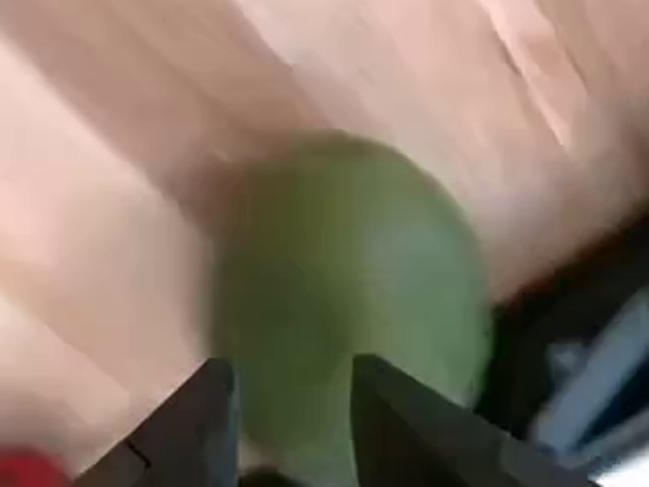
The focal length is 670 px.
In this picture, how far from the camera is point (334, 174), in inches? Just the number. 6.3
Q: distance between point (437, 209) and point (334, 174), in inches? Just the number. 1.0
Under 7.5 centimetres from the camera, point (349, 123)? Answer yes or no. No.
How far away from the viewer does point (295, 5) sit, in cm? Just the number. 15.0
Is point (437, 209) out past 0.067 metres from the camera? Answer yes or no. Yes.
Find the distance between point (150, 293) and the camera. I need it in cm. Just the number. 17.9
